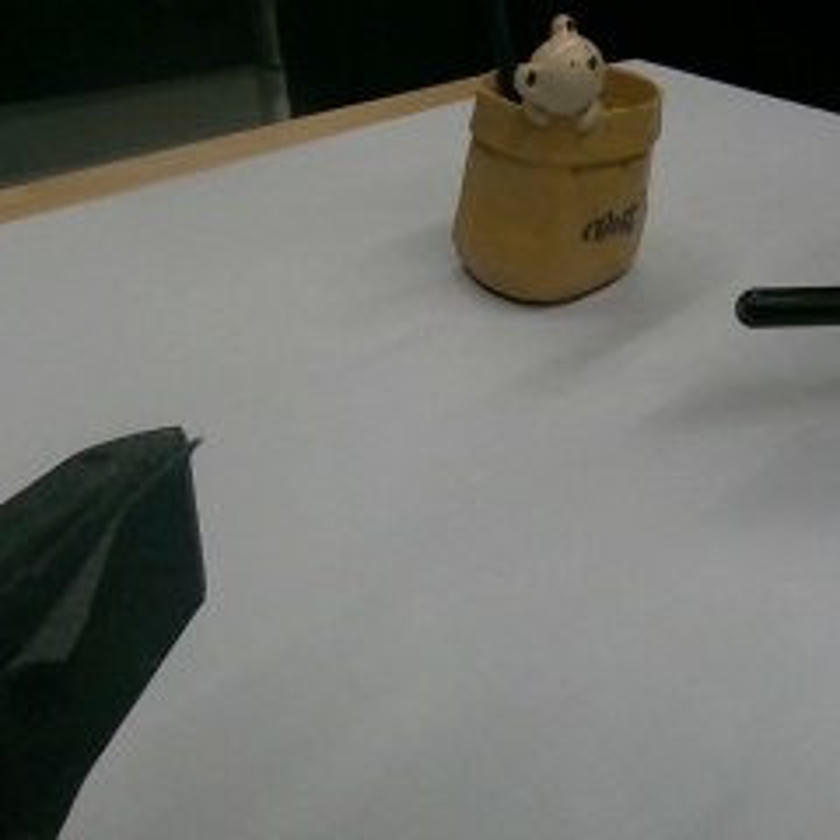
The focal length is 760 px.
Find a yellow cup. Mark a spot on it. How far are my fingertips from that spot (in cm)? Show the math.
Where the fingertips would meet: at (556, 471), depth ≈ 11.4 cm
Yellow cup: at (554, 194), depth ≈ 28.8 cm
Forward = object depth − fingertip depth = 28.8 − 11.4 = 17.4 cm
Right of the fingertips ≈ 1.4 cm
Down from the fingertips ≈ -9.4 cm
Straight-line distance = √(forward² + right² + down²) = √(17.4² + 1.4² + (-9.4)²) = 19.8 cm
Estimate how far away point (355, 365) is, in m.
0.280
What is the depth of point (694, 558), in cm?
21.4
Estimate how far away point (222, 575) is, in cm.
20.3
